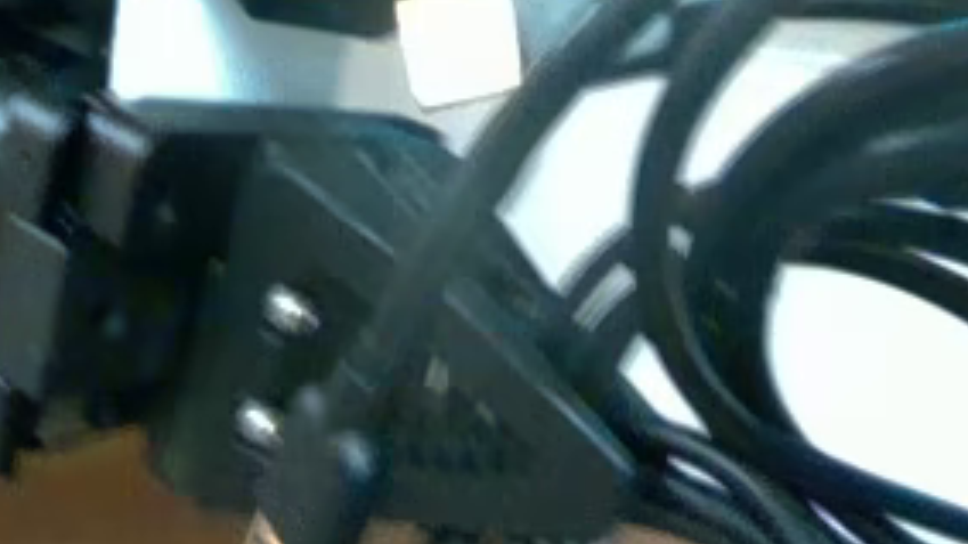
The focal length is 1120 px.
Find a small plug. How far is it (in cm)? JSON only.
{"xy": [302, 542], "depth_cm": 16.8}
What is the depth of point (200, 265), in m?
0.188
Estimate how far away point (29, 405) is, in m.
0.184
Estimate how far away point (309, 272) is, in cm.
18.2
